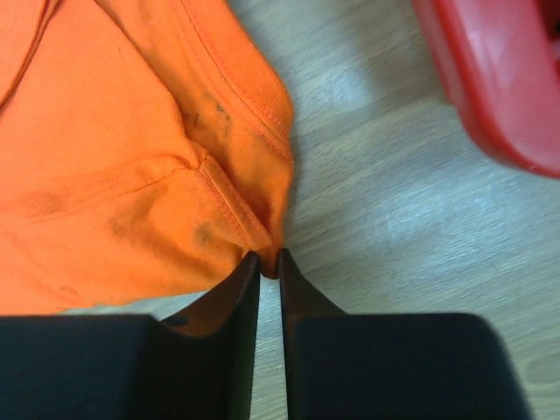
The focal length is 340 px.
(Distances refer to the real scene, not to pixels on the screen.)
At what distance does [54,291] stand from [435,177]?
189 mm

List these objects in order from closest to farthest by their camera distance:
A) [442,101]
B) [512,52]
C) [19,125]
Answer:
[512,52] < [442,101] < [19,125]

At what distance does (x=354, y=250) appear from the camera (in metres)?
0.152

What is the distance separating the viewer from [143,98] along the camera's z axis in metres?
0.147

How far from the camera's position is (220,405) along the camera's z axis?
6.5cm

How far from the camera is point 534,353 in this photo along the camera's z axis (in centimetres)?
15.0

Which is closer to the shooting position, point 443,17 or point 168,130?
point 443,17

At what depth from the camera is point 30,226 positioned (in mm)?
167

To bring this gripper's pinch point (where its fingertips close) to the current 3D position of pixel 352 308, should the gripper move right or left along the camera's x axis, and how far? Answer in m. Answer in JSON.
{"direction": "right", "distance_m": 0.038}

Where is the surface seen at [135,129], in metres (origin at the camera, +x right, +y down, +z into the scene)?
(-0.065, -0.036, 0.151)

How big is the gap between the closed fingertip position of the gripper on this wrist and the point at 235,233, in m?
0.018

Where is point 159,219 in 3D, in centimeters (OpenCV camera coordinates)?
(-5.7, 0.3, 15.8)

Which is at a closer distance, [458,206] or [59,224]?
[458,206]

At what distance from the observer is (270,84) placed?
0.138m

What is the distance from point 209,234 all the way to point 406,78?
0.341ft

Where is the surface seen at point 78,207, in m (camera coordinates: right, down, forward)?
(-0.096, -0.002, 0.160)

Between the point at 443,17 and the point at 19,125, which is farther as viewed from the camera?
the point at 19,125

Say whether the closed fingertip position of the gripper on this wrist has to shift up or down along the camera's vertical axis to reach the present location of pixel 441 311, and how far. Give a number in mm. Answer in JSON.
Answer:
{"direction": "down", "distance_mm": 25}

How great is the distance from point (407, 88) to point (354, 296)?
0.299 feet

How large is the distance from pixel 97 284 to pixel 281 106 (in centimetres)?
12.1

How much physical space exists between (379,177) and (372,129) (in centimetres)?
2.0

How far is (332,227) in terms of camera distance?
152 mm

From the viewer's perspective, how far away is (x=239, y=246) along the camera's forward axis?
0.502 ft

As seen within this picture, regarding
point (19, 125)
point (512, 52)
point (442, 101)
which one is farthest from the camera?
point (19, 125)

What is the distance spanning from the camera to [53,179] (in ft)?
0.537

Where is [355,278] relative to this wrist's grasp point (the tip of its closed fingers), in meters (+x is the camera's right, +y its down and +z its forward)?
(0.039, 0.011, 0.006)

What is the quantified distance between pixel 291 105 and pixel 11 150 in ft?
0.440
